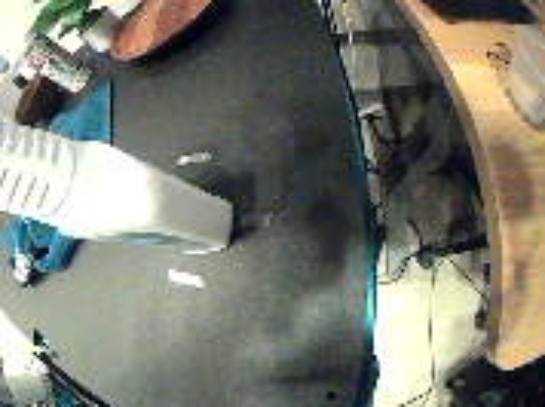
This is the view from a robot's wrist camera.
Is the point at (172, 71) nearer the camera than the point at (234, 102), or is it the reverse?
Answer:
The point at (234, 102).
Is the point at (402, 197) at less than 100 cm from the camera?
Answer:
Yep.
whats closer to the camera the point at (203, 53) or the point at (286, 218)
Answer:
The point at (286, 218).
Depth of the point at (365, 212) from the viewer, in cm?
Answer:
19.9 cm.
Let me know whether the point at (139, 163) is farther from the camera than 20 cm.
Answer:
Nope.
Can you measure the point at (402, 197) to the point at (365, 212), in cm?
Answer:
78.1 cm.
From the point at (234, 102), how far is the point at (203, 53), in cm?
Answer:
12.6 cm.
